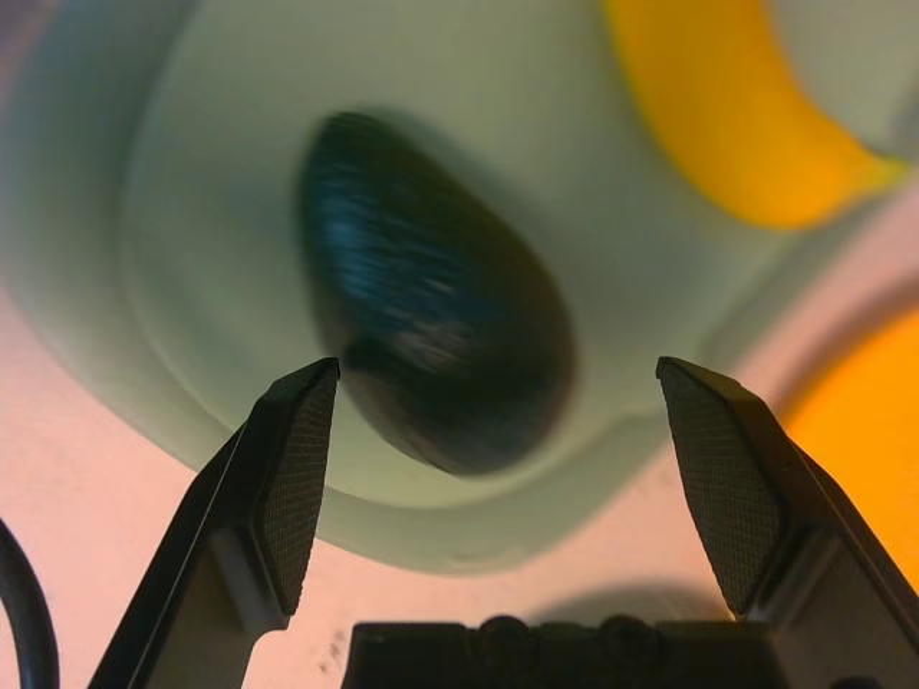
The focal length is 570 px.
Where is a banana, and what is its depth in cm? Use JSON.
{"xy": [725, 108], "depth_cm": 17.6}
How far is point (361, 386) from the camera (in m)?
0.174
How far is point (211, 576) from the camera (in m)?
0.075
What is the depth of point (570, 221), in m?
0.182
